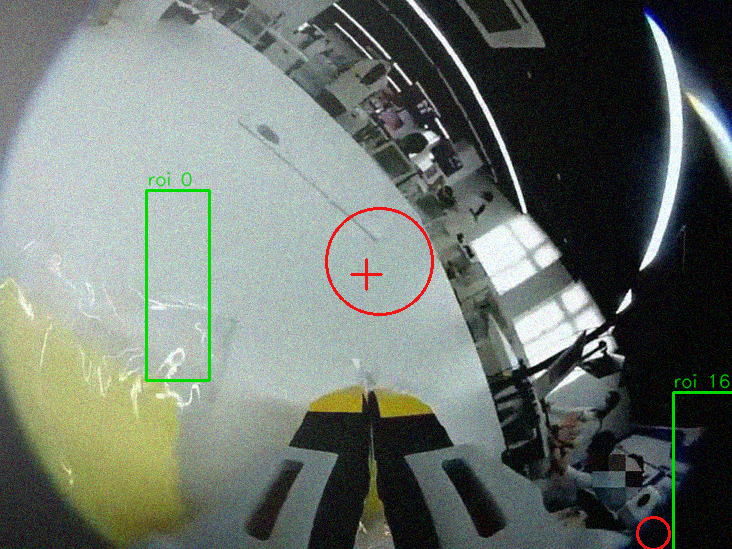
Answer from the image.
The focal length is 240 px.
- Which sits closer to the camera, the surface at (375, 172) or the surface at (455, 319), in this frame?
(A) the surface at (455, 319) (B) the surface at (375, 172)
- A
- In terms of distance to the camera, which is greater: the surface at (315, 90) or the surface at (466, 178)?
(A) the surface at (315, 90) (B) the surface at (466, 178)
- B
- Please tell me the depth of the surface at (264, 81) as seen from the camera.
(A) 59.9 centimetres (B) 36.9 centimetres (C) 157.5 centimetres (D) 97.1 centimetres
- B
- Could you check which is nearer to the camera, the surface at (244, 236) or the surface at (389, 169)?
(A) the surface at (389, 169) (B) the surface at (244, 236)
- B
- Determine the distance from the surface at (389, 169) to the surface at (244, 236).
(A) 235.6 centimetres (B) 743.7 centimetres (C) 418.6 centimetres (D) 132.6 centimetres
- A
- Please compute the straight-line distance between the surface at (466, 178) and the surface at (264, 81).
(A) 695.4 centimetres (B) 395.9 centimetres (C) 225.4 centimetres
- A
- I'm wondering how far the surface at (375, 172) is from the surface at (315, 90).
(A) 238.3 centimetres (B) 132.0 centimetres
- A
